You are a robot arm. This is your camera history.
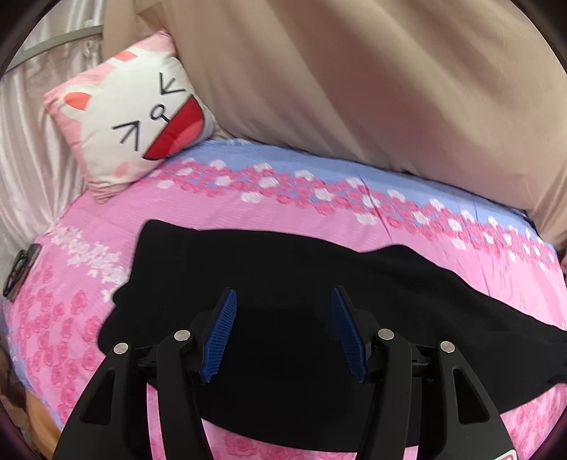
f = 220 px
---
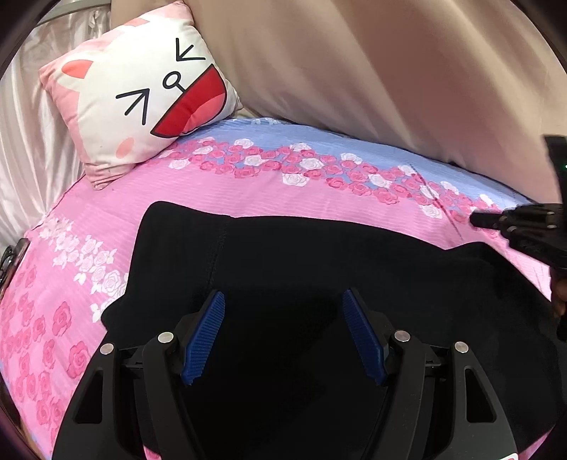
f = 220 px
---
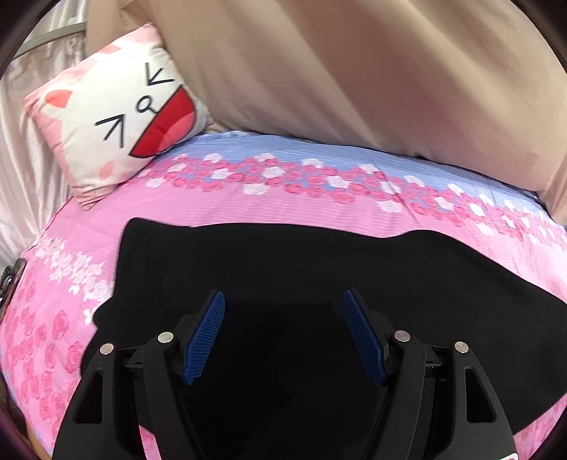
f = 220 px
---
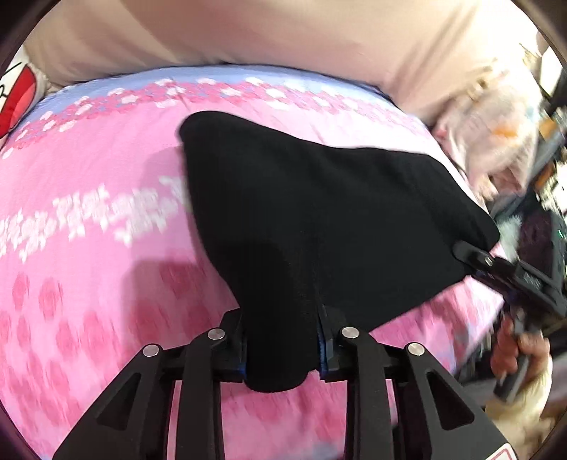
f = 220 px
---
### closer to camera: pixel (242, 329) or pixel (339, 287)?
Pixel (242, 329) is closest.

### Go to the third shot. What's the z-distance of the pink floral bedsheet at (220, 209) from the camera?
Roughly 28.8 centimetres.

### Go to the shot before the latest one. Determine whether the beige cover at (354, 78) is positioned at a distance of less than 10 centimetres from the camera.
no

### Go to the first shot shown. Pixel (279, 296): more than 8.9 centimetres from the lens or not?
yes

